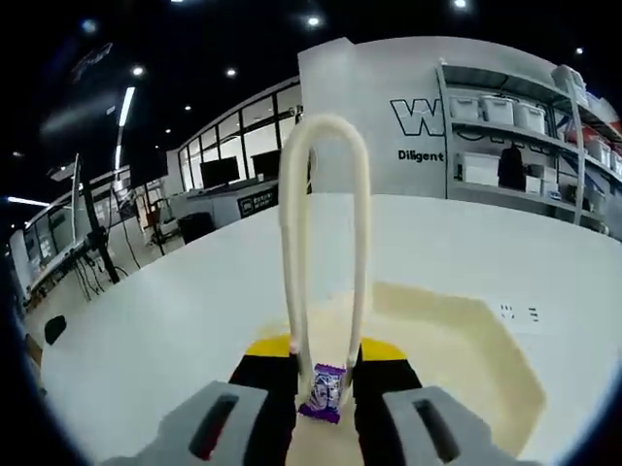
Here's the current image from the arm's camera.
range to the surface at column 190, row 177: 466.7 centimetres
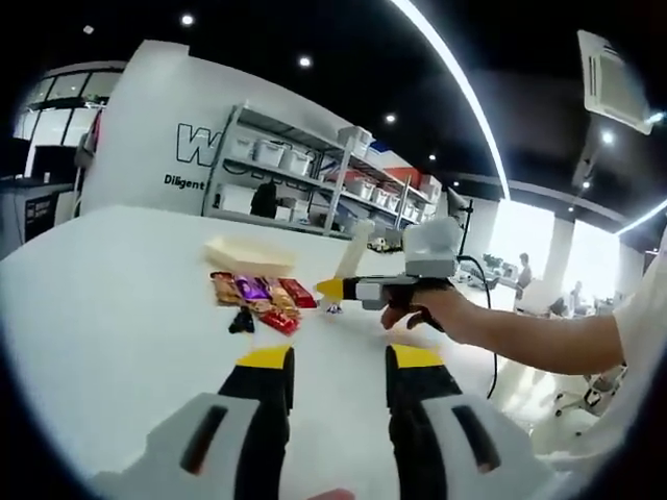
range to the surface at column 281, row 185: 280.1 centimetres
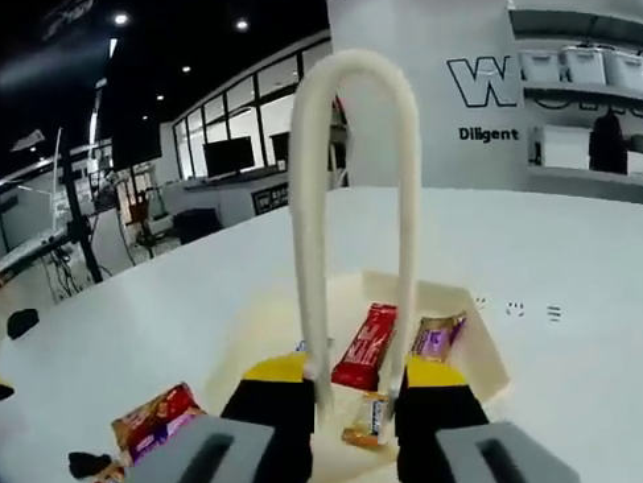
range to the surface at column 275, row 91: 352.6 centimetres
